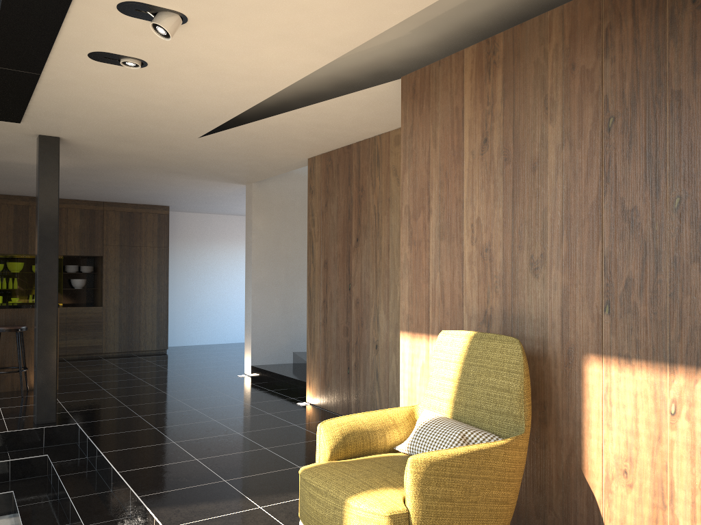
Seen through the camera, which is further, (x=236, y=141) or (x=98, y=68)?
(x=236, y=141)

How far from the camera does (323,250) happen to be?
640cm

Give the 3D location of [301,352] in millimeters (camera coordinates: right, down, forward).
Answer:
(-696, 1162, 8636)

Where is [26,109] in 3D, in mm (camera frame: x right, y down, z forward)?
(-2527, -1263, 4733)

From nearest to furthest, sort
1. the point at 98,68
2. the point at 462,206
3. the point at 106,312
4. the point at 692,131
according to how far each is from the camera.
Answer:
the point at 692,131, the point at 462,206, the point at 98,68, the point at 106,312

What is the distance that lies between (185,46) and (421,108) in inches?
57.3

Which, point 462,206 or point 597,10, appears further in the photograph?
point 462,206

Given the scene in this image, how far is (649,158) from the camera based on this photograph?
255 cm

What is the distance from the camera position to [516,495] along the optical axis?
2670 millimetres

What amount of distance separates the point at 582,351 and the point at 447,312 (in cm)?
93

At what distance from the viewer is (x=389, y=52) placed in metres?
4.41

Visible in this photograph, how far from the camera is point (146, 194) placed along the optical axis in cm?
965

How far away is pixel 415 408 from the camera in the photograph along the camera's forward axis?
330 centimetres

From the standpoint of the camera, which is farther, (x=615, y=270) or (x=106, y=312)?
(x=106, y=312)

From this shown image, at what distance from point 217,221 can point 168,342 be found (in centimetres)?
282

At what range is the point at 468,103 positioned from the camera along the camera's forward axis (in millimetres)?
3454

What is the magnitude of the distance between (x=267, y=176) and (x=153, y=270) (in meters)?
4.17

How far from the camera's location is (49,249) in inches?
224

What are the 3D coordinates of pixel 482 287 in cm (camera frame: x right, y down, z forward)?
(73, 9, 334)

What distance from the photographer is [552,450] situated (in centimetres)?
294

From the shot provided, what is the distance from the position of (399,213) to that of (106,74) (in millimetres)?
2552

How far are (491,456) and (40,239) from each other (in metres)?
4.78

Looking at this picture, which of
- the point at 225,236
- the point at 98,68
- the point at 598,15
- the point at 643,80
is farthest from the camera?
the point at 225,236
